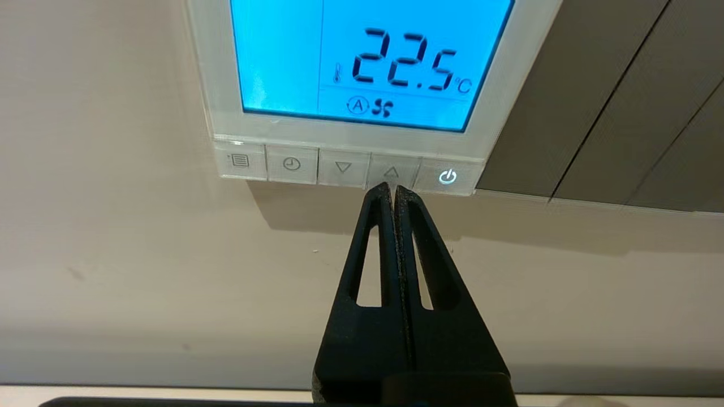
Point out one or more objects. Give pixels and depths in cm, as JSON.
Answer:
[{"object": "lit power key", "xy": [447, 177], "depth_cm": 12.1}]

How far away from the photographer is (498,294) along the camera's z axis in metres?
0.207

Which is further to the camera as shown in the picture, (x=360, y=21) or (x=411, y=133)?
(x=411, y=133)

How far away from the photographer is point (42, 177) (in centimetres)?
14.3

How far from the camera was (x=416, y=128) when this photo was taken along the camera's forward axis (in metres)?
0.109

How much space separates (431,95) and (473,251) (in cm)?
10.0

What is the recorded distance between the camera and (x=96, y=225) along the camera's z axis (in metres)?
0.163

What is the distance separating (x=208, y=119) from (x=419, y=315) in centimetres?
7.9

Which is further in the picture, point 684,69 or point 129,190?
point 129,190

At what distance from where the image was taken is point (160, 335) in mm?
235

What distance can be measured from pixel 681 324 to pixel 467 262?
0.555 ft

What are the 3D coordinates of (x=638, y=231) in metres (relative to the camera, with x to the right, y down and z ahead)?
(0.131, 0.011, 0.172)

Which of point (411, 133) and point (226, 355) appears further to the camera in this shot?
point (226, 355)

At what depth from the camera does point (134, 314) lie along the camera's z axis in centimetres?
21.7

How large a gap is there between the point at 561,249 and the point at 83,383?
0.344 m

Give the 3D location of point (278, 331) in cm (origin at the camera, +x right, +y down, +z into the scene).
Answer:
(-5.4, 7.9, 23.5)

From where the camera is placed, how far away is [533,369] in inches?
10.94

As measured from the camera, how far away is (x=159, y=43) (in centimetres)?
10.8
